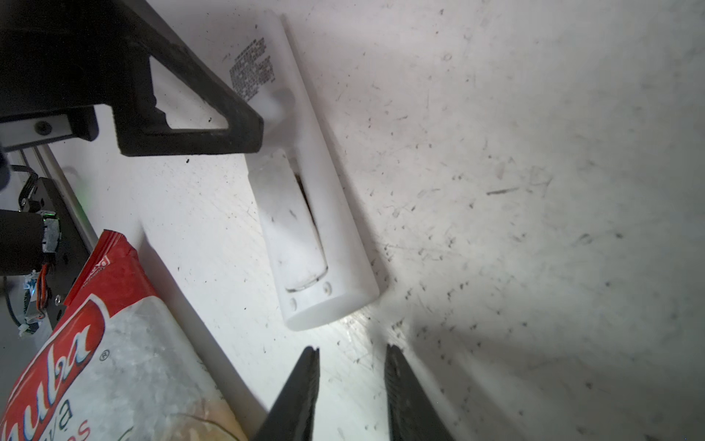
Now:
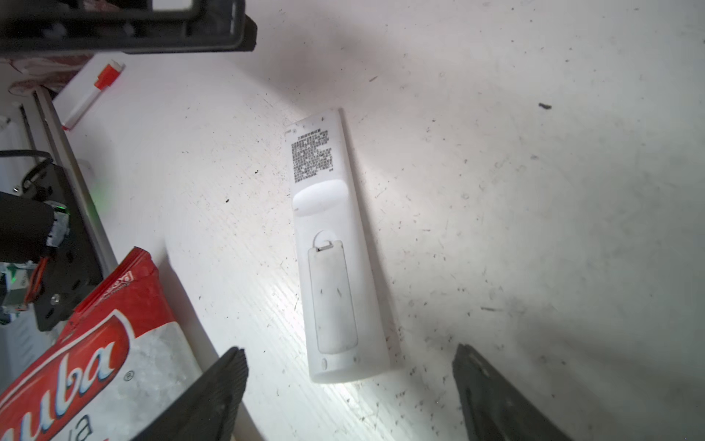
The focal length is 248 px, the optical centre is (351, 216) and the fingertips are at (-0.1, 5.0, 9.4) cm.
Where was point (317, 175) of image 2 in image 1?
[258, 92]
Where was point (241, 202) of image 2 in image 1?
[200, 158]
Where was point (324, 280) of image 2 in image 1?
[273, 204]
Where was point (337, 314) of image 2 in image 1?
[297, 240]
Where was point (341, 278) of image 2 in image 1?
[292, 196]
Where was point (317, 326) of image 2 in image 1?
[278, 261]
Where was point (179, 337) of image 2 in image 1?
[157, 310]
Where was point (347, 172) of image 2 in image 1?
[294, 78]
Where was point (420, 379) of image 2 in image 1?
[419, 302]
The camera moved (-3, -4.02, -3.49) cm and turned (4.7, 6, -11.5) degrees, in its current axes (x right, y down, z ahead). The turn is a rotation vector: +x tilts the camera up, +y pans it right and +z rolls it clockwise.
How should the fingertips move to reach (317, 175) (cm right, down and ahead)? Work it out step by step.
Same point in image 1: (258, 92)
Lens distortion: small
With the camera's turn undone = (258, 92) rotated by (-4.7, -6, 11.5) degrees = (257, 94)
Parallax in y = 94 - 175 = -81 px
Pixels from centre = 94 - 216 = -122 px
Depth = (focal length * move down - pixels from centre * move ahead) / parallax = (248 * (-4.02) - (-122) * (-3.49)) / (-81) = (-996.96 - 425.78) / (-81) = -1422.74 / (-81) = 17.6 cm
Right of the camera ~ -2.4 cm
Down from the camera ~ -2.7 cm
From the fingertips = (right, down, depth) - fingertips = (-2.4, -2.7, 17.6) - (-0.1, 5.0, 9.4) = (-2.3, -7.7, 8.2) cm
Would the fingertips close on that exact spot? no
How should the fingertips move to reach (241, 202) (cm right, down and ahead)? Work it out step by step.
Same point in image 1: (200, 158)
Lens distortion: small
With the camera's turn undone = (200, 158) rotated by (-4.7, -6, 11.5) degrees = (180, 143)
Parallax in x = 180 - 241 = -61 px
Pixels from centre = 180 - 351 = -171 px
Depth = (focal length * move right - pixels from centre * move ahead) / parallax = (248 * (-3) - (-171) * (-3.49)) / (-61) = (-744 - 596.79) / (-61) = -1340.79 / (-61) = 22.0 cm
Right of the camera = (x - centre x) * depth / focal length = (241 - 351) * 22.0 / 248 = -9.8 cm
Down from the camera = (y - centre y) * depth / focal length = (202 - 216) * 22.0 / 248 = -1.2 cm
From the fingertips = (right, down, depth) - fingertips = (-9.8, -1.2, 22.0) - (-0.1, 5.0, 9.4) = (-9.7, -6.2, 12.6) cm
Would the fingertips close on that exact spot? no
